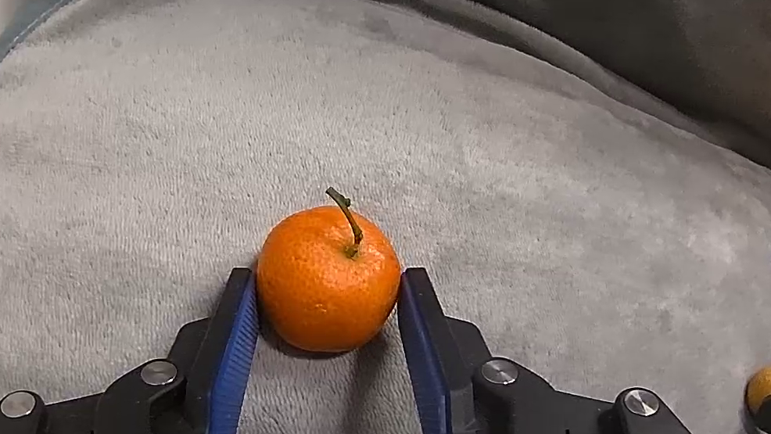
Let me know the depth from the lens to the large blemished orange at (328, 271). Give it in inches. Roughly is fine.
about 4 in
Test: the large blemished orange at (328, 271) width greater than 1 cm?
yes
